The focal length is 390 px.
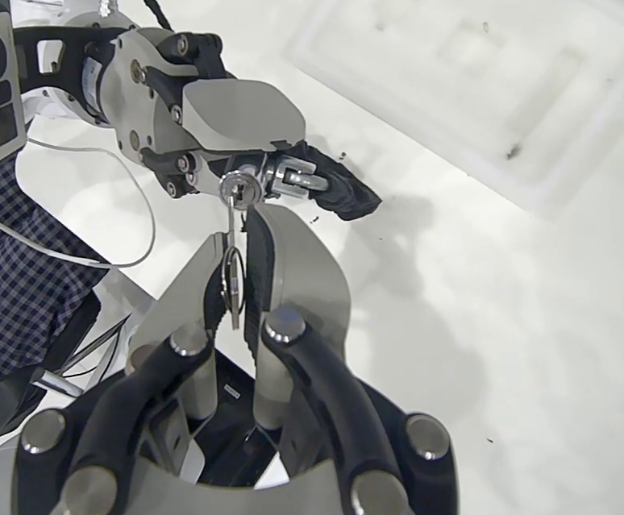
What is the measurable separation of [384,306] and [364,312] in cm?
2.4

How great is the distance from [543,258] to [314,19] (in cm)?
36.8

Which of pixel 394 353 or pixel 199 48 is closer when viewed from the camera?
pixel 199 48

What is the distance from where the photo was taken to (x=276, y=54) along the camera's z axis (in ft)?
1.52

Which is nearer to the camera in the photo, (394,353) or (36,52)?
(36,52)

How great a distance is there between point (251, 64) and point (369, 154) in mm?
192

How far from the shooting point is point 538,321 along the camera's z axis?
0.44 meters

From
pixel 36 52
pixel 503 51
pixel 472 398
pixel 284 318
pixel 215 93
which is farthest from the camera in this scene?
pixel 472 398

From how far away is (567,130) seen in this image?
39.1cm

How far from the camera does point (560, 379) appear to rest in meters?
0.43

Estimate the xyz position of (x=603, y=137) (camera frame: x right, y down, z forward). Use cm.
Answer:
(28.9, -11.9, 40.2)

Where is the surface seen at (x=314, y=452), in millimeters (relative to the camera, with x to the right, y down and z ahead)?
(0, 38, 77)

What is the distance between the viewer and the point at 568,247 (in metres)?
0.43

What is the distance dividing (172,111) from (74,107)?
123 millimetres

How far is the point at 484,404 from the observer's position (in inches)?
17.75

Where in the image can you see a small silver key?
[230,273]

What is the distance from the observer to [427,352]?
0.46 metres

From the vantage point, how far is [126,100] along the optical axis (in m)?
0.20
